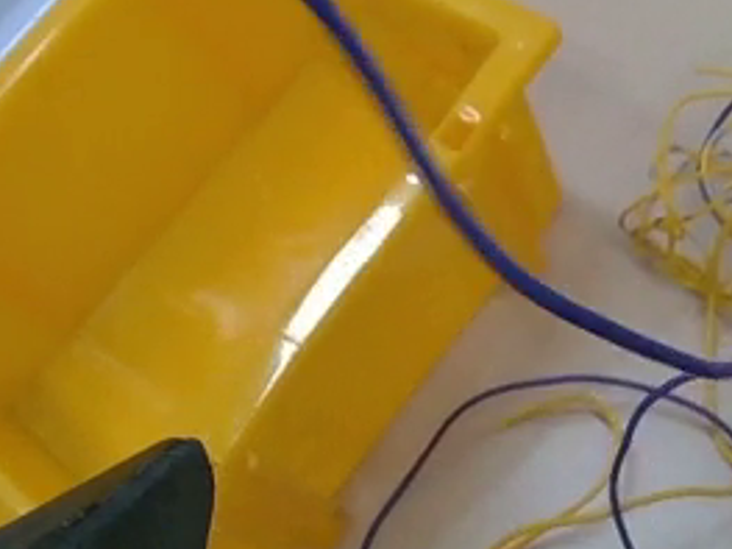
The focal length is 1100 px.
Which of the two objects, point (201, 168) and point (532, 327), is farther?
point (201, 168)

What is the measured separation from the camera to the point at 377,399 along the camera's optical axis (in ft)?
0.924

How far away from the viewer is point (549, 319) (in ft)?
0.974

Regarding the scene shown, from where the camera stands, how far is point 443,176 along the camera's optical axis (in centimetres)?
23.8

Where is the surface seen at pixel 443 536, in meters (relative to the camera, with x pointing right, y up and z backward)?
(0.020, -0.067, -0.282)

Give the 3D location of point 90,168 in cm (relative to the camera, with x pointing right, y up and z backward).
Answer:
(-7.4, 2.8, -31.3)

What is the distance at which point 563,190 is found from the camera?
1.028 feet

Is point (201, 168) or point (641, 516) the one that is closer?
point (641, 516)

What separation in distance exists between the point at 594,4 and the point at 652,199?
7.2cm

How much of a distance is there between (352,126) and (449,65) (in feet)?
0.227

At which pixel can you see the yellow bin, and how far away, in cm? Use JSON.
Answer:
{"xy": [129, 252], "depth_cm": 34.1}

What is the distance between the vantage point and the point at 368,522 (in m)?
0.290

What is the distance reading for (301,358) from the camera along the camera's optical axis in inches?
9.16

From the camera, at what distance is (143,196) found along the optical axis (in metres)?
0.333

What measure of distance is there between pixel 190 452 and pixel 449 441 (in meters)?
0.154

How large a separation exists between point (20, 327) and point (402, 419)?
0.365 feet

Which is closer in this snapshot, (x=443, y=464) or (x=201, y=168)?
(x=443, y=464)

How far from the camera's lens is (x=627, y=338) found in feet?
0.938
